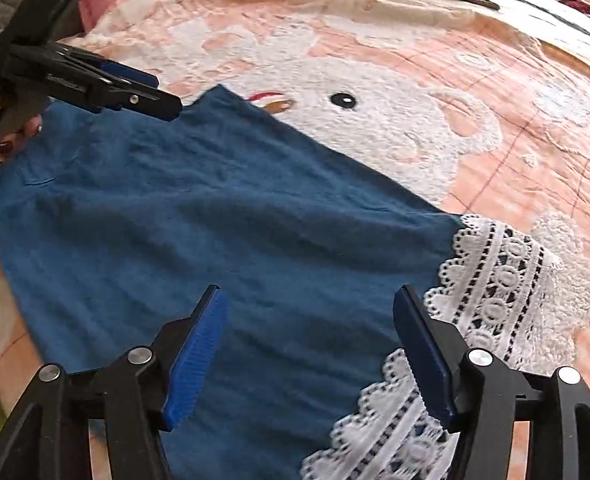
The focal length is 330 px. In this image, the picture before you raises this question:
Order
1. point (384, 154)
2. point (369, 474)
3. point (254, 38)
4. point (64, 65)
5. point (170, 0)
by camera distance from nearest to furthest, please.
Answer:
point (369, 474), point (64, 65), point (384, 154), point (254, 38), point (170, 0)

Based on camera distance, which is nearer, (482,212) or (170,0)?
(482,212)

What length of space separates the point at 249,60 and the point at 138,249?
289 millimetres

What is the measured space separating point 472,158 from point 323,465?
9.67 inches

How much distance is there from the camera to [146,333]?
0.14 meters

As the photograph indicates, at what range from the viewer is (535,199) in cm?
20.8

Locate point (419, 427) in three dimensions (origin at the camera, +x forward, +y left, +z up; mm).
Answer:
(117, -52, -82)

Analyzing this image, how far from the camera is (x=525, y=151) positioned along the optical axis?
242mm

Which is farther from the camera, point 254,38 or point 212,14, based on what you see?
point 212,14

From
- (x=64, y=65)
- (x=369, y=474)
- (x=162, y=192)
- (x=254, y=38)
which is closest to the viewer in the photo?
(x=369, y=474)

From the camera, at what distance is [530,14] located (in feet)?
1.85

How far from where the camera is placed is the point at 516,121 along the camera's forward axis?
0.879 ft

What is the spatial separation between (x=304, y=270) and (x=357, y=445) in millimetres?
90

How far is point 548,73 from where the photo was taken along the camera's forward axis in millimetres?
332

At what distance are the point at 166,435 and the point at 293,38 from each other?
45.8 cm

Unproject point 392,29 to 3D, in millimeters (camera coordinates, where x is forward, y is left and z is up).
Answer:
(404, -146, 315)

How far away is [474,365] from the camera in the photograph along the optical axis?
6.8 cm

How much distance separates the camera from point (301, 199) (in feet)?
0.62

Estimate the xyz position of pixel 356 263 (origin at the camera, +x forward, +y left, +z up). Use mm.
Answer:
(168, -32, -12)

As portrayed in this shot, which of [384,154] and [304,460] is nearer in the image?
[304,460]

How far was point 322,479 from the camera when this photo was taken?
0.345 feet

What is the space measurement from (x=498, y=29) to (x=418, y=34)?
163 mm

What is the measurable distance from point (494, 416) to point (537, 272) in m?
0.13
